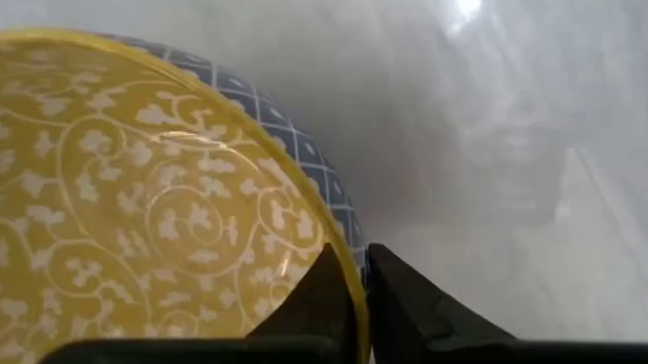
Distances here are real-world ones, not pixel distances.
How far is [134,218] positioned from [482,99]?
12.1 cm

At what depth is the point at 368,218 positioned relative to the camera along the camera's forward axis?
14.4 centimetres

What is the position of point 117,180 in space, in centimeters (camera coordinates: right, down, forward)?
(-6.8, -0.1, 12.6)

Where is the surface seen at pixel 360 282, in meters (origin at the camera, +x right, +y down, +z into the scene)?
(0.008, 0.022, 0.086)

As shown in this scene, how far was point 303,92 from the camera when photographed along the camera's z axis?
133mm

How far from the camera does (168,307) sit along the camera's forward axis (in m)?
0.13

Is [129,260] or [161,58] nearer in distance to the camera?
[161,58]

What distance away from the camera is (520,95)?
125 millimetres

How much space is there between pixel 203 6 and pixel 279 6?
26 millimetres

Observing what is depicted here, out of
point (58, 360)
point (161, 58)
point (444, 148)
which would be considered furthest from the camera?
point (444, 148)

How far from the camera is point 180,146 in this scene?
0.12 m

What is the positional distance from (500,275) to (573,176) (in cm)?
4.3

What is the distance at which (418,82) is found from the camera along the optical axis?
0.13m

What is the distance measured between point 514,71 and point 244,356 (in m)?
0.12

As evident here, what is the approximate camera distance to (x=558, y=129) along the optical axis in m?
0.13

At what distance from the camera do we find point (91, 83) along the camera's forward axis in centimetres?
10.3

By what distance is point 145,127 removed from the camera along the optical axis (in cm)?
11.9

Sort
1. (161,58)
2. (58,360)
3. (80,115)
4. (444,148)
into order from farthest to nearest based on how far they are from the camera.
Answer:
(444,148), (80,115), (161,58), (58,360)

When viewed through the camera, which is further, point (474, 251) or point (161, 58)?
point (474, 251)

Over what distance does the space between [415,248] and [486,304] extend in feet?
0.12

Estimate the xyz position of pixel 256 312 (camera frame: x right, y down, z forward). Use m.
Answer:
(-0.022, 0.043, 0.128)

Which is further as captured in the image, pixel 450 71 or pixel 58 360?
pixel 450 71
